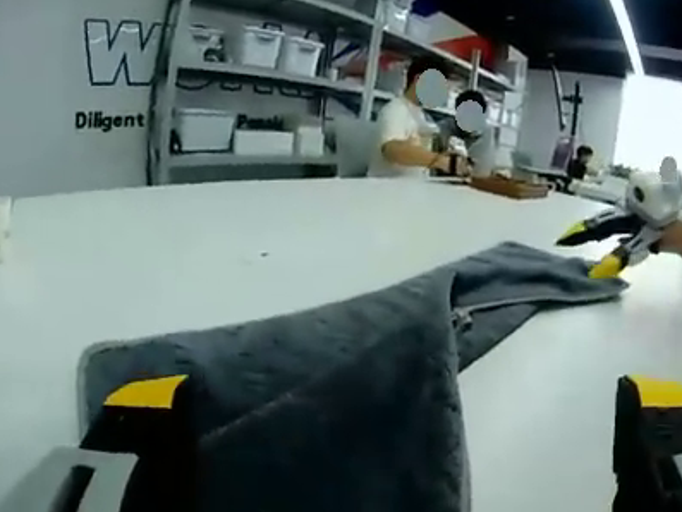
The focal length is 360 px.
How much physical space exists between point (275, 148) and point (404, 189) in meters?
1.591

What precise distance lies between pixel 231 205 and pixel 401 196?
1.702 feet

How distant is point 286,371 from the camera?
0.281m

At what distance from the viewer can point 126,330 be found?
0.303m

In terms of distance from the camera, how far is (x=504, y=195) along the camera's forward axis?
1368 millimetres

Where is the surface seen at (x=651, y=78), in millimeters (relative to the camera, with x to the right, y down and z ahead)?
(4702, -2690, 3557)

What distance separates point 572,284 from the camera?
0.464 meters

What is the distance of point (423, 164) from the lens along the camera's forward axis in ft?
5.165

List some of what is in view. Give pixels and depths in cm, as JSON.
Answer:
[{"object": "grey towel", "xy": [344, 396], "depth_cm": 24.8}, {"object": "long white table", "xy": [275, 241], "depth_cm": 59.4}]

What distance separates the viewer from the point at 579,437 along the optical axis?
206mm

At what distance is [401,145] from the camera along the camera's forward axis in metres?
1.577

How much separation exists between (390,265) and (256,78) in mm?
2613

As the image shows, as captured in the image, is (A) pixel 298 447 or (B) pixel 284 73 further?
(B) pixel 284 73

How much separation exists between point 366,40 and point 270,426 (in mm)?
3532

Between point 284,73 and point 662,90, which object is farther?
point 662,90

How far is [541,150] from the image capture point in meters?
5.098

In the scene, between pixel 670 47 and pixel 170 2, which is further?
pixel 670 47

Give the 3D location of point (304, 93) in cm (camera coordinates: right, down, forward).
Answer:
(-35.3, -139.9, 295.9)
